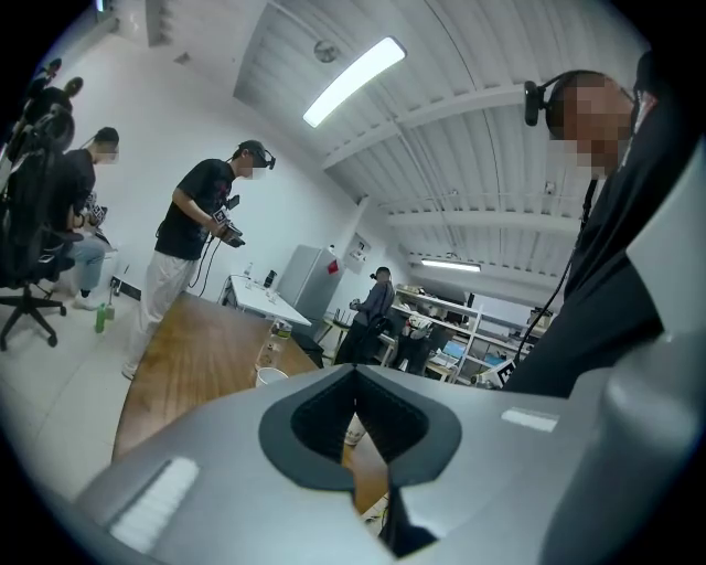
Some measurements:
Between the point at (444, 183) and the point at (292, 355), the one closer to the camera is the point at (292, 355).
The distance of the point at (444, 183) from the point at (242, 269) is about 9.1 feet.
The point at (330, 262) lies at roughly 6.6 feet from the camera.
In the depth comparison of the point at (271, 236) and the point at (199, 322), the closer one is the point at (199, 322).
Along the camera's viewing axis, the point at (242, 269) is 6.0 feet out.
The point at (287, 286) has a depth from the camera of 6.5 feet.
